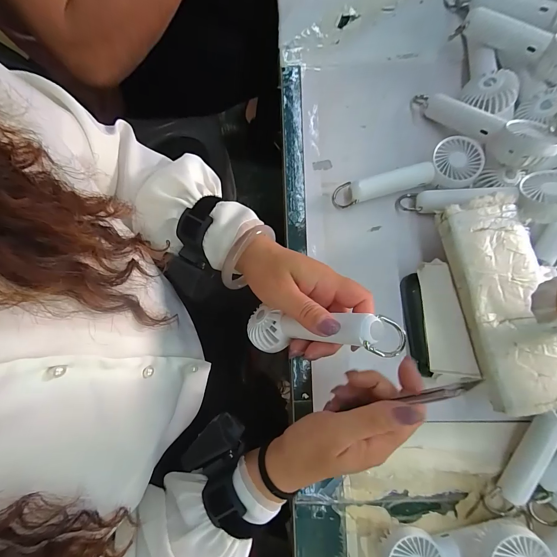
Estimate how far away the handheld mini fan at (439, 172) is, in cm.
34.7
